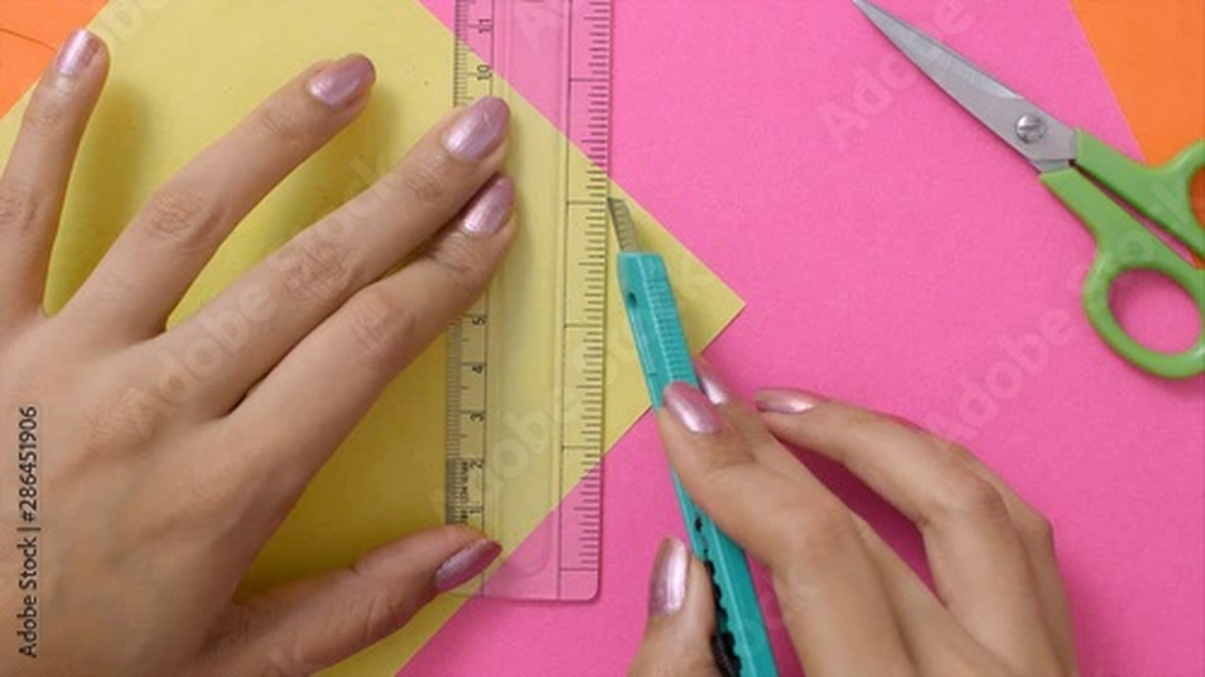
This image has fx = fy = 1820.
How far is the teal utility knife from where the picture was taken? Roughly is fine. -> The camera is 37 centimeters from the teal utility knife.
How far off is the spot at pixel [8, 51] from whoever took this picture? Roughly is fine. -> Estimated at 41 centimeters.
what depth is the spot at pixel [1068, 61] at
Roughly is fine. -> The depth is 41 centimeters.
camera to the spot at pixel [333, 3] distance pls
Roughly is fine. -> Roughly 40 centimeters from the viewpoint.
how far between the spot at pixel [49, 437] and the teal utility knife near [702, 533]
Roughly is fine. -> Approximately 14 centimeters.
Where along the depth axis is the spot at pixel [49, 437], counting from the camera? Roughly is fine. -> Its depth is about 38 centimeters.
Estimate, in the real 3D scene, the distance from the spot at pixel [8, 51] to the spot at pixel [1068, 61]. Roughly is fine. -> They're about 24 centimeters apart.
